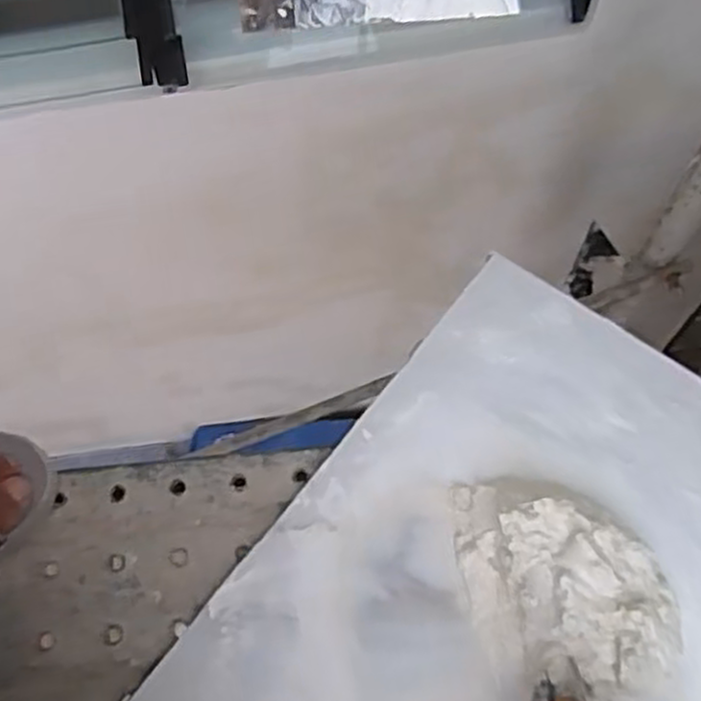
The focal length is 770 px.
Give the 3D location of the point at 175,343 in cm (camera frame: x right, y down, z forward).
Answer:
(-43.1, -2.7, 183.7)

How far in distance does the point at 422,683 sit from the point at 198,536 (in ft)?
0.636

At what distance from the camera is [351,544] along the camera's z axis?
24.27 inches

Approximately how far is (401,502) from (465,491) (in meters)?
0.049

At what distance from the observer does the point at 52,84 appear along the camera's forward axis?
102.2cm

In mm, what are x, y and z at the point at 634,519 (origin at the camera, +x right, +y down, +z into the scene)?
(209, 120, 630)

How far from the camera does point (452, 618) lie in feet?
1.945

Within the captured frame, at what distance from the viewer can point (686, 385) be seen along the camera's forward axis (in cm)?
66.7

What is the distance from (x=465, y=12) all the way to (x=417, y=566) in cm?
44.8

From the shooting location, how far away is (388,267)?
1772 millimetres

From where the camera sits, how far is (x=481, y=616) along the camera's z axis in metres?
0.592

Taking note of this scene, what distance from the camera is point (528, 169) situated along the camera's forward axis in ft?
4.585

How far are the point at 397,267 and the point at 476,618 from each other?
1.246m

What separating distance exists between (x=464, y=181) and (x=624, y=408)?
2.748ft

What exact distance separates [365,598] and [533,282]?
0.299 m

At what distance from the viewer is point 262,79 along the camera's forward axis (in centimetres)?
110.0

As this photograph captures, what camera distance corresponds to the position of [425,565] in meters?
0.610

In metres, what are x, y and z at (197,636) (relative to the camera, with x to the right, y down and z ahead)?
(-0.115, 0.203, 0.587)
